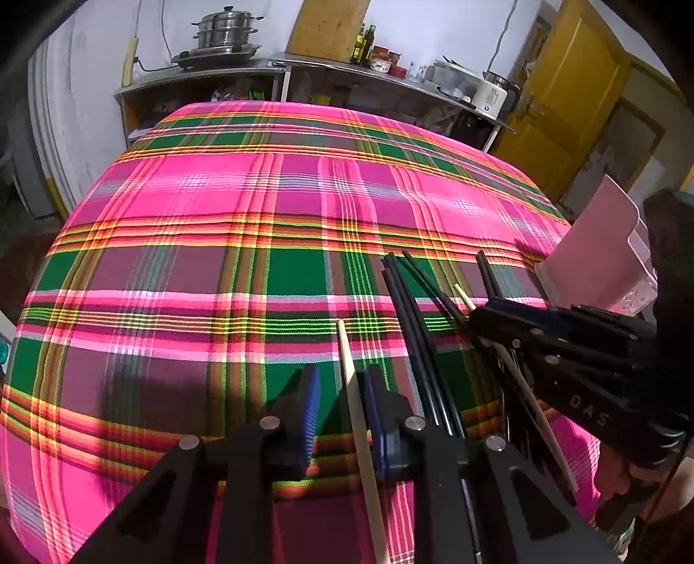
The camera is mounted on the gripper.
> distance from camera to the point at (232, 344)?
0.13m
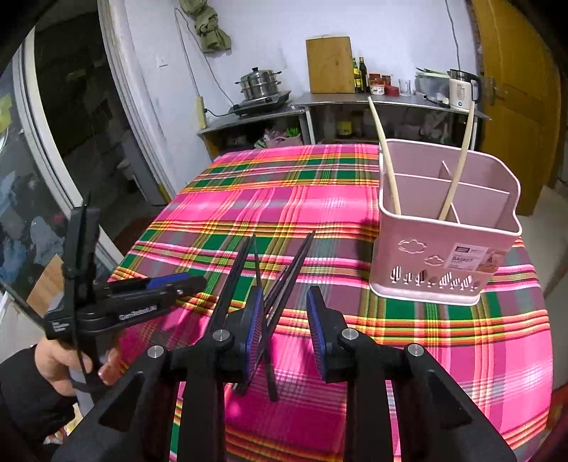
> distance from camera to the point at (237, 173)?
0.54m
